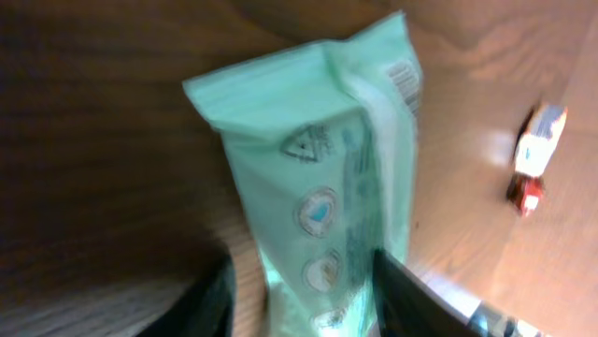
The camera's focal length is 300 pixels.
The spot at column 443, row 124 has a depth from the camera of 7.6 inches.
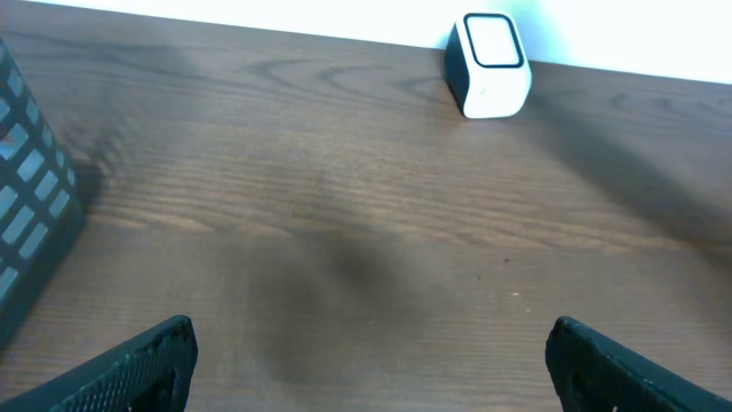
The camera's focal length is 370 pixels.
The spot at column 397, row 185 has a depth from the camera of 16.3 inches.
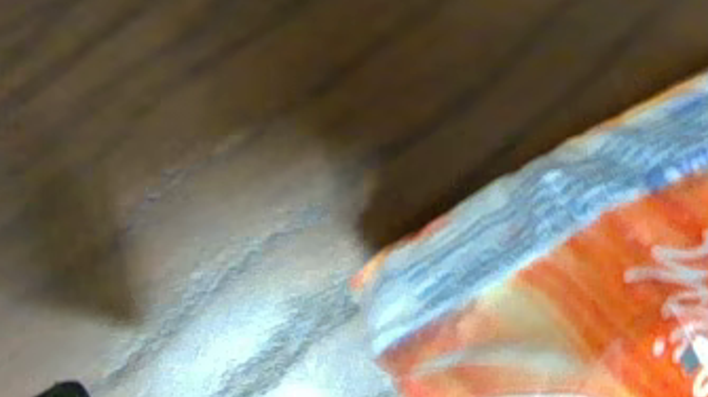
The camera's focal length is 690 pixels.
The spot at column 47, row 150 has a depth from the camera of 4.3 inches.
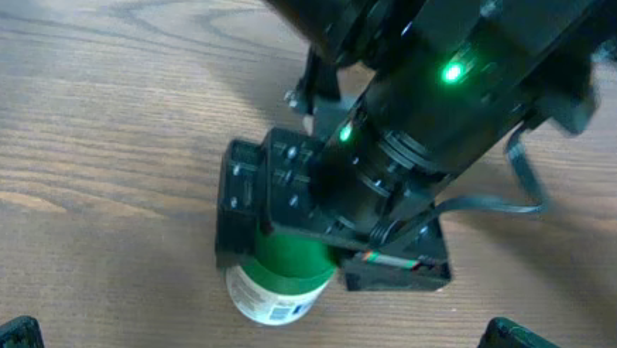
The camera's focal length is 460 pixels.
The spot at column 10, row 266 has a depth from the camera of 11.7 inches.
